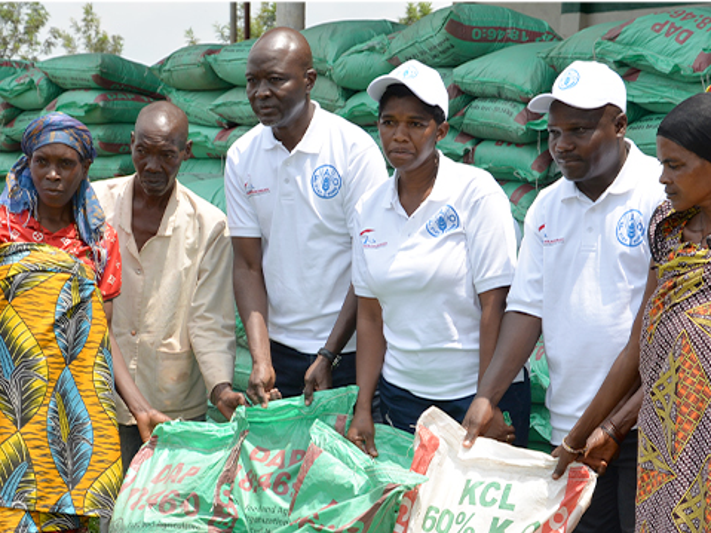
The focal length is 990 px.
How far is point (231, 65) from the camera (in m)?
4.531
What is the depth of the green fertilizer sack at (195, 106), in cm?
481.2
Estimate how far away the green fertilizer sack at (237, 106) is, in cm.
457.4
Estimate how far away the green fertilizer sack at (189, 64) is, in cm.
479.3
